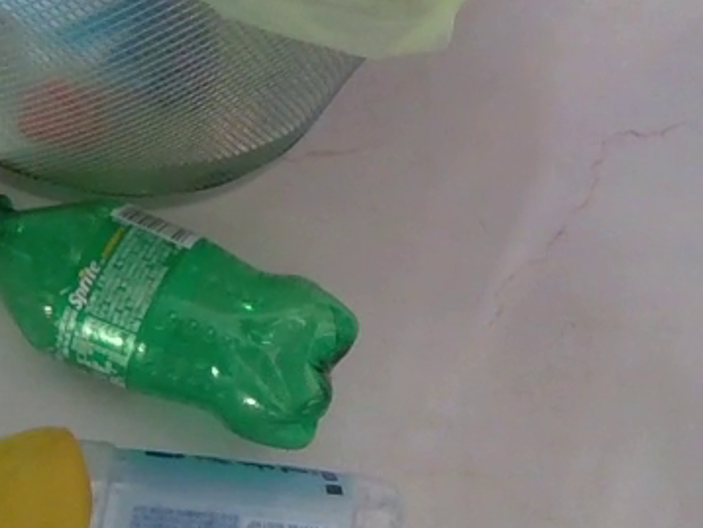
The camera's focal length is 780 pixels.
(1) Give the two-axis move, ignoring depth, that centers the gripper on the bin at <40, 44>. Give it in inches. Number only. Positive means right and up.
Solution: -4.0, +0.5
(2) Along the direction of approach, how far does the bin at <40, 44> lie ahead of the tips in inches? Number only.
Solution: 5.4
(3) fingertips to the green bottle at <187, 334> under 15 in? Yes or no?
Solution: yes
